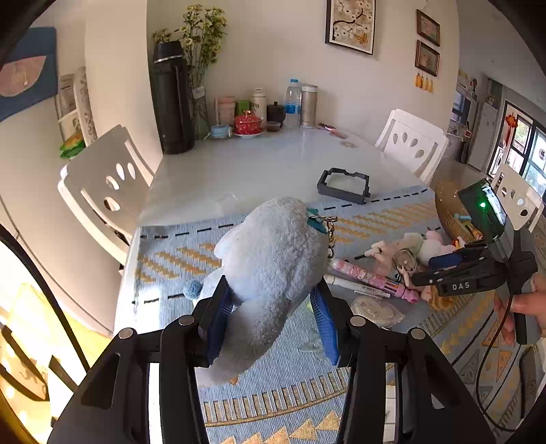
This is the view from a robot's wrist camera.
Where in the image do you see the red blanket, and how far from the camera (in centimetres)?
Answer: Red blanket not found
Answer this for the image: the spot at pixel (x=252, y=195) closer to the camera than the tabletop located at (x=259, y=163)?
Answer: Yes
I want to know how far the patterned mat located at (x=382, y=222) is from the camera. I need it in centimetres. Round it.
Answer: Approx. 37cm
